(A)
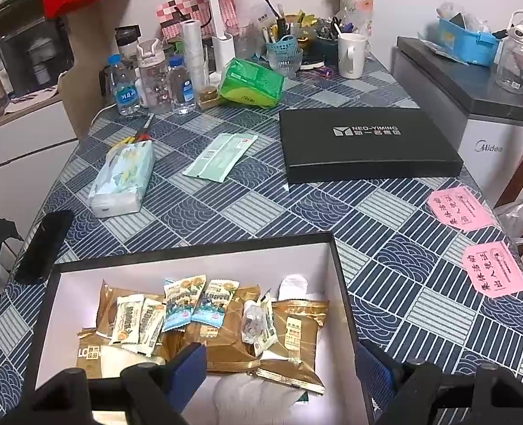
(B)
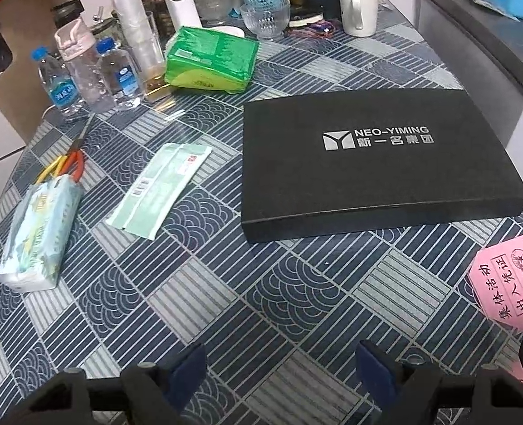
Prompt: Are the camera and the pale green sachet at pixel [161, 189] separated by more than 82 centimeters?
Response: nope

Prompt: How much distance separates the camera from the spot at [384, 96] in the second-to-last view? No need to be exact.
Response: approximately 80 centimeters

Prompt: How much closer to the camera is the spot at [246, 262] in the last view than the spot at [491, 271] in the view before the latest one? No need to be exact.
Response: 6 centimeters

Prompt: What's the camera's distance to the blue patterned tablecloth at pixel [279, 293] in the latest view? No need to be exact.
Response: approximately 32 centimeters

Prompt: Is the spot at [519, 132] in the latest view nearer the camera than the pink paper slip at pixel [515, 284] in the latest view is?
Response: nope

